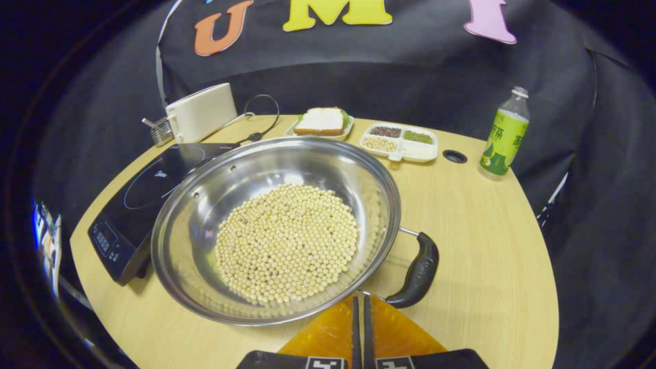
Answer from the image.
Distance between pixel (520,130) and pixel (352,111) please
Measure in cm. Number only. -> 53.2
What's the distance between pixel (246,310) and pixel (466,189)? Measure in cm. Number only. -> 36.4
Please give distance of pixel (525,258) from pixel (440,222). Measure in cm. Number only. -> 13.8
